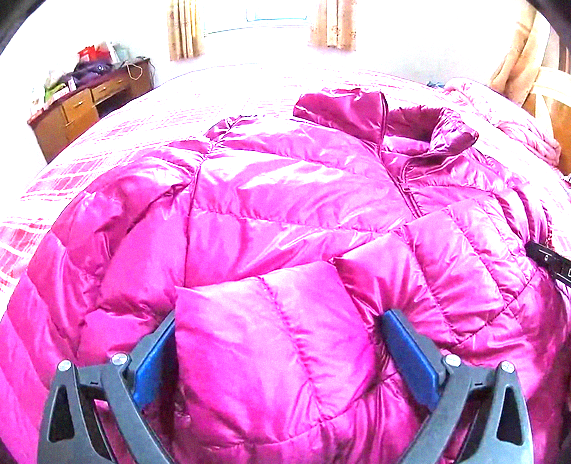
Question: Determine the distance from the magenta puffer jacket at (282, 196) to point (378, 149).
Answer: About 139 mm apart.

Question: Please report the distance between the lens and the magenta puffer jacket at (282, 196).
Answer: 129 mm from the camera.

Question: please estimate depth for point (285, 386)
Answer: Its depth is about 65 mm.

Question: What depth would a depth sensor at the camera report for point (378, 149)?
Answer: Roughly 209 mm from the viewpoint.

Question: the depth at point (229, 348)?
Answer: It's 72 mm away.

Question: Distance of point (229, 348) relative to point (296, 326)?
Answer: Straight line: 27 mm.

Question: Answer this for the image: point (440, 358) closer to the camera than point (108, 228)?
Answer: yes

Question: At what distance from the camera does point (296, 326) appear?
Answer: Roughly 82 mm from the viewpoint.

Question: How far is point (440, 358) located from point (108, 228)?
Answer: About 170 mm, straight-line.

